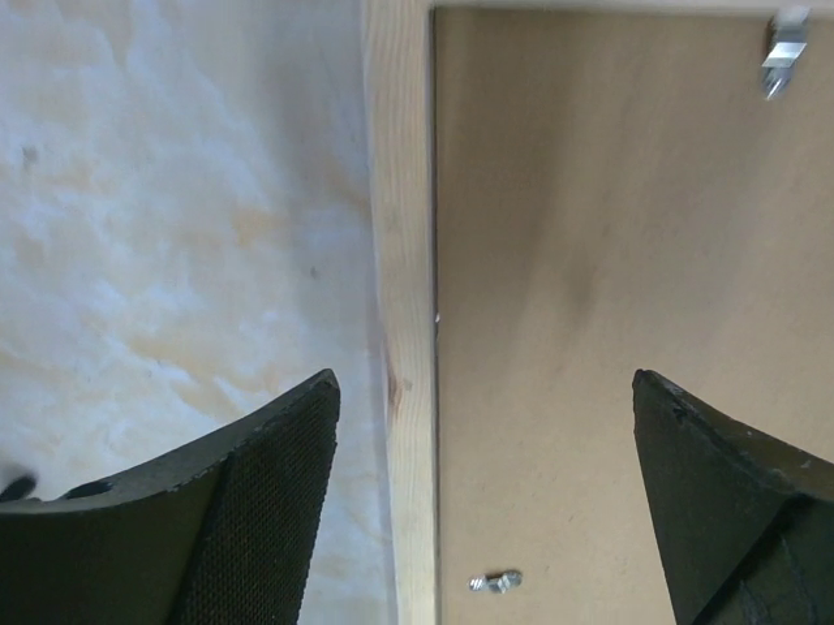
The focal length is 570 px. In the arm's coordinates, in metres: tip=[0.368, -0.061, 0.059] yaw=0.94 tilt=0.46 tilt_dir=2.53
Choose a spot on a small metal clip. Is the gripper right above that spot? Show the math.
Small metal clip: pixel (778, 78)
Where the gripper would land: (487, 334)
Gap right in the picture ≈ 0.072 m
Gap up in the picture ≈ 0.075 m
Picture right, in the arm's axes = (cos(yaw), sin(yaw)) = (cos(0.94), sin(0.94)) = (0.590, 0.808)
Picture up, in the arm's axes = (-sin(yaw), cos(yaw)) = (-0.808, 0.590)
Move = gap right × picture right + gap up × picture up = 0.072 × (0.590, 0.808) + 0.075 × (-0.808, 0.590) = (-0.018, 0.102) m
Goal = tip + move = (0.368, -0.061) + (-0.018, 0.102) = (0.350, 0.041) m
Length of the move = √((-0.018)² + 0.102²) = 0.104 m
Lined up (within 0.02 m)? 0.104 ≥ 0.02, so no
